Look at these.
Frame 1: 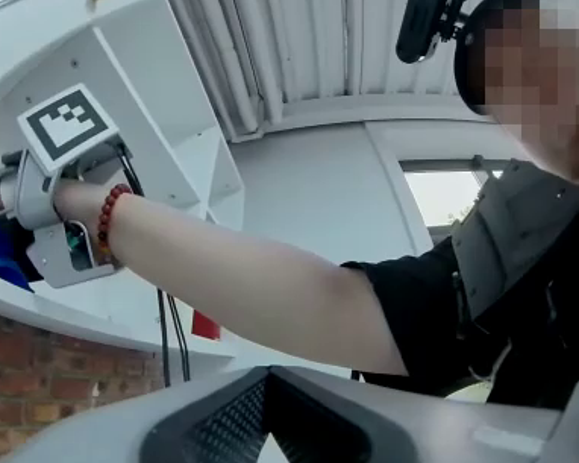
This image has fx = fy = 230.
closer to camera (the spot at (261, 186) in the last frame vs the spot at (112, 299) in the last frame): The spot at (112, 299) in the last frame.
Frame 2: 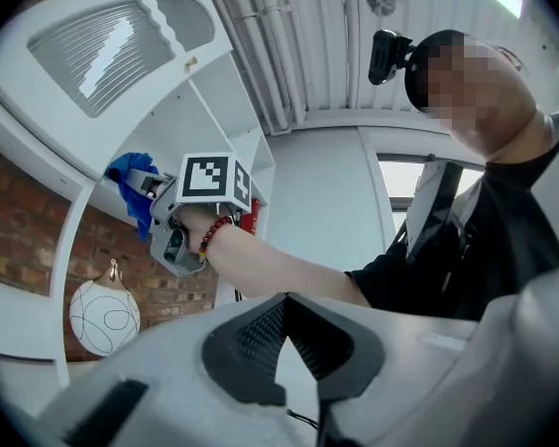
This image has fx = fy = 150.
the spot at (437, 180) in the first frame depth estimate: 174.2 centimeters.
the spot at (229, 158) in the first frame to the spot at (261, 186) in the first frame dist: 62.9 centimeters.
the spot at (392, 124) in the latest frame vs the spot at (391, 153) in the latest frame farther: The spot at (391, 153) in the latest frame.
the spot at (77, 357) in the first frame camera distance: 34.8 centimeters.
